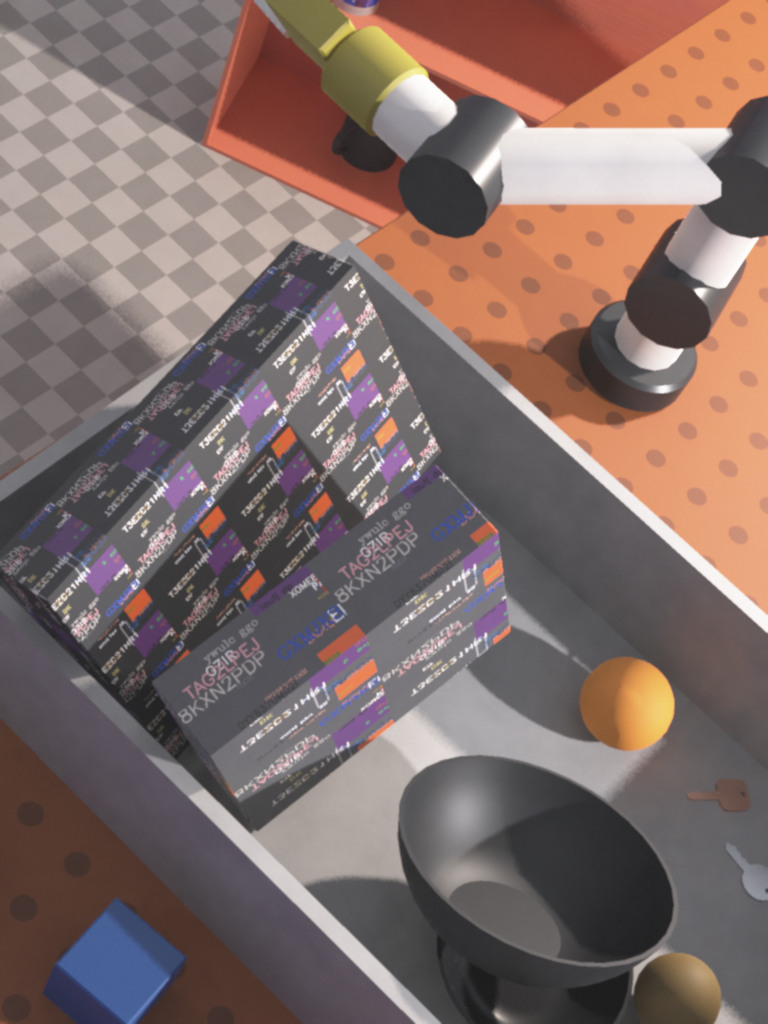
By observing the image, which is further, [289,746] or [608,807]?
[608,807]

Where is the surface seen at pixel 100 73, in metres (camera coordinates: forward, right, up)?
(2.759, -0.410, 0.634)

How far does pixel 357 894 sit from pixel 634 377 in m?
0.49

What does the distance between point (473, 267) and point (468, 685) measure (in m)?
0.39

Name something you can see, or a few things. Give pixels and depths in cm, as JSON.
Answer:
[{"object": "ball", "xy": [677, 991], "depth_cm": 121.9}, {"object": "box", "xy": [223, 481], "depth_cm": 116.8}]

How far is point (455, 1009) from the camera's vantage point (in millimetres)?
1229

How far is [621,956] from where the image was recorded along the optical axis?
1.18 metres

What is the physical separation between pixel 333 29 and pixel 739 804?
2.050ft

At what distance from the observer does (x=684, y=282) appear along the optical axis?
4.669ft

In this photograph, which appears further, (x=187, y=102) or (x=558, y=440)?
(x=187, y=102)

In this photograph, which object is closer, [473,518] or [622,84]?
[473,518]

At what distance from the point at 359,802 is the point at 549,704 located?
16.9 centimetres

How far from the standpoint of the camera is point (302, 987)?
1.17 metres

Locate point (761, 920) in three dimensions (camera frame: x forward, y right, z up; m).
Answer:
(1.326, 0.262, -0.284)

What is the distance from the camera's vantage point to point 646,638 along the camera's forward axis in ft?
4.59

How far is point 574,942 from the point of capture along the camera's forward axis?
1.22 metres

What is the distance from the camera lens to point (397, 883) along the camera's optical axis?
126.3 centimetres

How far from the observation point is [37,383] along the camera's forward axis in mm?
2449
